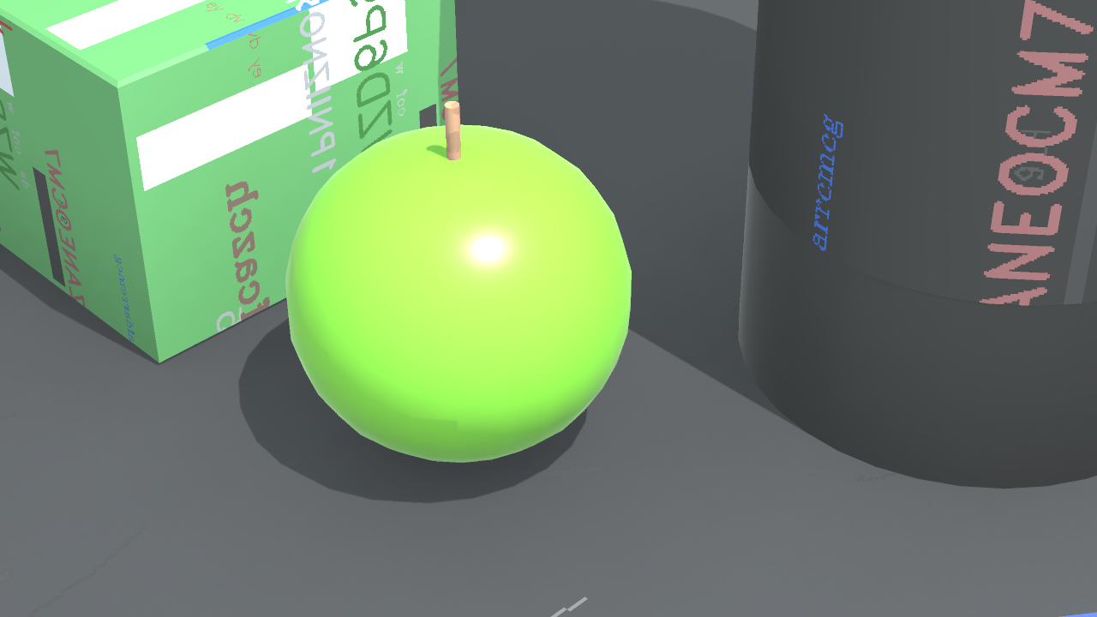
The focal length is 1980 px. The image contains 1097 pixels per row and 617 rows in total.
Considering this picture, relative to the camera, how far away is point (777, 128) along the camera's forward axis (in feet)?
1.12

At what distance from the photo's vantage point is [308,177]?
15.25 inches

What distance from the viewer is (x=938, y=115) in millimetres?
311

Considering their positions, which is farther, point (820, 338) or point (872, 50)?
point (820, 338)

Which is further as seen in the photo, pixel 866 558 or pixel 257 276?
pixel 257 276

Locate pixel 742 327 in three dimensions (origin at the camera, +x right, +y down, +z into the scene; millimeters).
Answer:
(37, 4, 381)

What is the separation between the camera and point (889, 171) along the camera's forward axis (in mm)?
322

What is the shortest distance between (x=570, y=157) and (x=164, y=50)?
0.12m

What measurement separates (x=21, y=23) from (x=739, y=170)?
15.8cm

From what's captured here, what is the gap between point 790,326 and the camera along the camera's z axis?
35.6cm

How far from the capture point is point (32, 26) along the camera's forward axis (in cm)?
36.2

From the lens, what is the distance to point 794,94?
13.08 inches

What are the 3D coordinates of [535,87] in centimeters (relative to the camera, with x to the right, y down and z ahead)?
(-0.3, -5.2, 46.7)

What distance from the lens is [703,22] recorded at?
49.3cm

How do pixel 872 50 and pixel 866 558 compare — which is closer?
pixel 872 50

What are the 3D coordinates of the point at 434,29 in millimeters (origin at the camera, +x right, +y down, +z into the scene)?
(-23, -56, 395)

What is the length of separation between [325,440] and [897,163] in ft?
0.38

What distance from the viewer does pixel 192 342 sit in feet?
1.26

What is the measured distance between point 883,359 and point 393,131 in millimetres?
114

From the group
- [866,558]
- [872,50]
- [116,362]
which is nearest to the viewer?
[872,50]

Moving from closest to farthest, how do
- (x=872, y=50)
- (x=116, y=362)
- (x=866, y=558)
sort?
(x=872, y=50) < (x=866, y=558) < (x=116, y=362)

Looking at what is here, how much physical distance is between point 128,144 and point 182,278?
34mm
